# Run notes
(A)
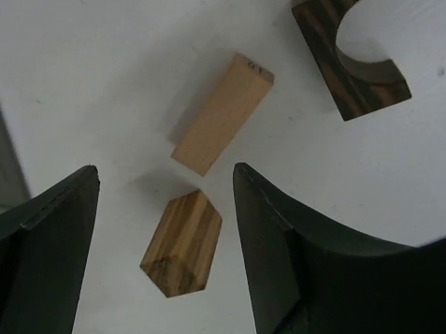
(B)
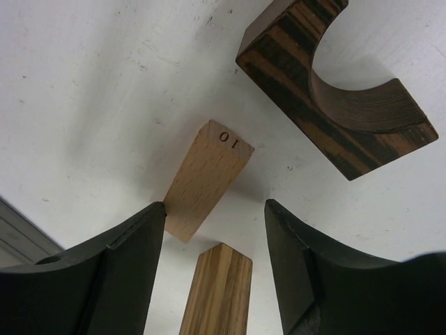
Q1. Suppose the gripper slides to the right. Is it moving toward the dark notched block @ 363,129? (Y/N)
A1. Y

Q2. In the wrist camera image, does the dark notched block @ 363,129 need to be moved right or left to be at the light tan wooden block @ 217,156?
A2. Left

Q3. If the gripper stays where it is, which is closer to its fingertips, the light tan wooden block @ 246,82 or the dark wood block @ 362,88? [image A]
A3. The light tan wooden block

